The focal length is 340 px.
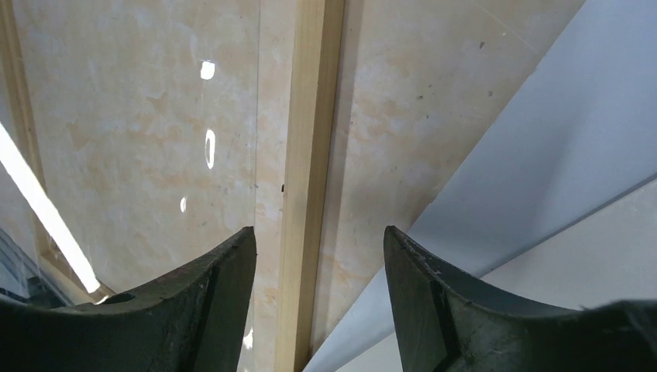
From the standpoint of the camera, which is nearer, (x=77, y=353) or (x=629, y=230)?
(x=77, y=353)

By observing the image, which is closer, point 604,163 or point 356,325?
point 604,163

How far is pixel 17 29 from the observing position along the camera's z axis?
1.113 feet

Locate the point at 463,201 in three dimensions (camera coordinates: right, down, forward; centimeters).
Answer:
(5.5, 0.6, 13.7)

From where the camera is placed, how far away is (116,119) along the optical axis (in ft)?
0.90

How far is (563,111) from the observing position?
11.3cm

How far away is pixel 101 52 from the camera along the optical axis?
265 millimetres

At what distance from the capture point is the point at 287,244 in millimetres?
178

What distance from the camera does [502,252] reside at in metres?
0.13

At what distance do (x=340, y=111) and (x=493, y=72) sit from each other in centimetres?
6.7

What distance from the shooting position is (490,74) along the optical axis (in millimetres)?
123

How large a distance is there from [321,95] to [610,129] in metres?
0.11

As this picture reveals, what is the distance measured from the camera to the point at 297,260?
0.579 ft

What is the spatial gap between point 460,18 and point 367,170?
72 mm

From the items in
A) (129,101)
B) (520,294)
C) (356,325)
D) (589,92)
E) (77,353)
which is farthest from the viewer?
(129,101)

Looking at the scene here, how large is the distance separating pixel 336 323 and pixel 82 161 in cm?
29.9

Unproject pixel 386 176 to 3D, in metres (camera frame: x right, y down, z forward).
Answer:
(0.026, -0.005, 0.155)
